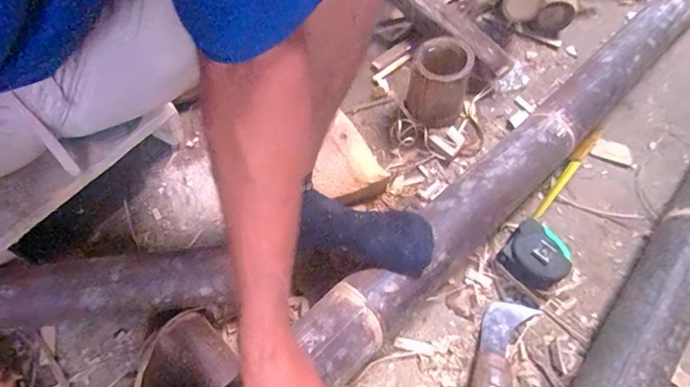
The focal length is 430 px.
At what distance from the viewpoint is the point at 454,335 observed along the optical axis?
1.761 ft

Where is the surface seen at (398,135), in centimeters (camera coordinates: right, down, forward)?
(8.0, -8.9, 67.4)

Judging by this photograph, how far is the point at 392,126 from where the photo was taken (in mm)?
681

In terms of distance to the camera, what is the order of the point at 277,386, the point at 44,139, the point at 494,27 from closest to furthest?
the point at 277,386 → the point at 44,139 → the point at 494,27

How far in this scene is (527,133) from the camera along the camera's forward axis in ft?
2.012

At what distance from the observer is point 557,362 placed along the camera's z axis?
531 mm

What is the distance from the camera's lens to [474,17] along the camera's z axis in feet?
2.846

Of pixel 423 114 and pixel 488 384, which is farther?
pixel 423 114

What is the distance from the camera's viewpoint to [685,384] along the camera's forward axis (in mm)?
533

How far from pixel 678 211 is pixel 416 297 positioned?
0.405 meters

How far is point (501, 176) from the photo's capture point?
56.1 centimetres

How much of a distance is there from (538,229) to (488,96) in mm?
285

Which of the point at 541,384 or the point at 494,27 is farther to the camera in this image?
the point at 494,27

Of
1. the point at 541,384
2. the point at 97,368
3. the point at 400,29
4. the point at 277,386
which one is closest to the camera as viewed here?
the point at 277,386

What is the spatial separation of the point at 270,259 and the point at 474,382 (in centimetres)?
31.7

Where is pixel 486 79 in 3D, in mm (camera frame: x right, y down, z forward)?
(241, -195, 758)

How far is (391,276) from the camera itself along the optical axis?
18.17 inches

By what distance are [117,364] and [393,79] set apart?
61.7 cm

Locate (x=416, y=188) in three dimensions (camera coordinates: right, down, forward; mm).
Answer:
(105, -7, 651)

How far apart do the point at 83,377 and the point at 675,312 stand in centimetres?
67.2

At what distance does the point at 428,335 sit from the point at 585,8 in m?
0.764

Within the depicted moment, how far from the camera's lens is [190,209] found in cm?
59.3
